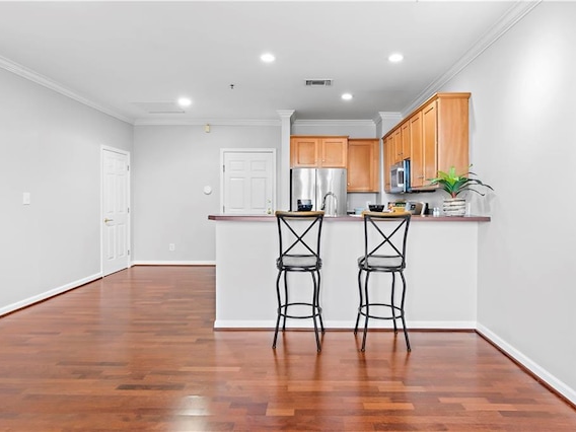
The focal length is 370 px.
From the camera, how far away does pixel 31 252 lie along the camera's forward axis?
4.07m

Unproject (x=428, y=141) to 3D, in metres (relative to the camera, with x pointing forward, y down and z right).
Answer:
(3.89, -0.78, 1.47)

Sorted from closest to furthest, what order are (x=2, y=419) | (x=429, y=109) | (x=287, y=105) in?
(x=2, y=419)
(x=429, y=109)
(x=287, y=105)

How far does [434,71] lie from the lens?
4.16 metres

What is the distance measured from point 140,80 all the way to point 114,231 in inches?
105

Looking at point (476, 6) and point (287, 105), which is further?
point (287, 105)

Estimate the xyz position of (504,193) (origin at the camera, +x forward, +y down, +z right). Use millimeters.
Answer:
(2977, -182, 1718)

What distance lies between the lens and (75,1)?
8.75 feet

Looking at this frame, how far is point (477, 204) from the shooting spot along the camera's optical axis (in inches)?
135

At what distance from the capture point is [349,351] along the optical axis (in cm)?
286

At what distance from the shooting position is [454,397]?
2207mm

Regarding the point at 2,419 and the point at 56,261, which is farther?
the point at 56,261

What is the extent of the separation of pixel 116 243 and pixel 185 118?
2.46 metres

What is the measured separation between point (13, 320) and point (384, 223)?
3.70 m

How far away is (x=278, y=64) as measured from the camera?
3.90 meters

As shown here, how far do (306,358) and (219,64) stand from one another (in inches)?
120

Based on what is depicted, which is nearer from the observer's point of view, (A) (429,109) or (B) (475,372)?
(B) (475,372)

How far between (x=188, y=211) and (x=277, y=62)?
11.7 ft

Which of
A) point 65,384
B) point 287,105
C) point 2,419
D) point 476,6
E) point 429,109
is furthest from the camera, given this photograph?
point 287,105

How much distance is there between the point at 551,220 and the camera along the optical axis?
7.97 feet

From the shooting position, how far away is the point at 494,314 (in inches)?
122

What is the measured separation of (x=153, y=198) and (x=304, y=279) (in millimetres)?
4210

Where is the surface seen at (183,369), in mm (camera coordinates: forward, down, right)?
(2508, 1065, -729)
